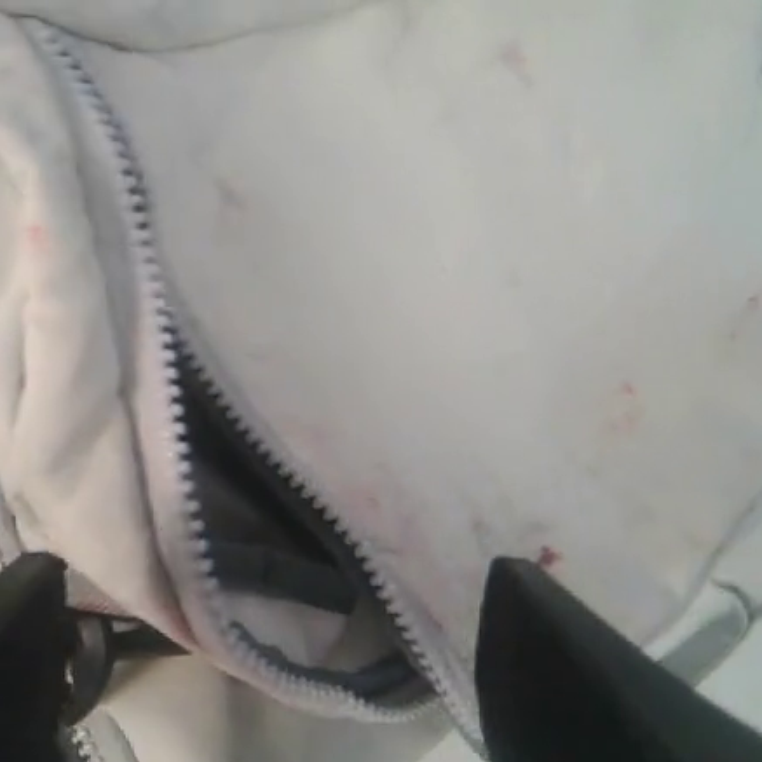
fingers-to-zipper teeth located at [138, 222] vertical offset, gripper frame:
Up 0.041 m.
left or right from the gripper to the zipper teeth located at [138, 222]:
Left.
